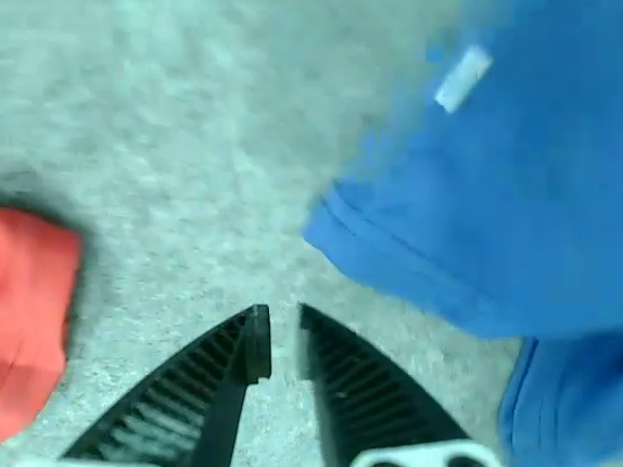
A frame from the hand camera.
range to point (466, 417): 9.4 inches
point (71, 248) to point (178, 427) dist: 3.5 inches
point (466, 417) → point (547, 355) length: 1.9 inches
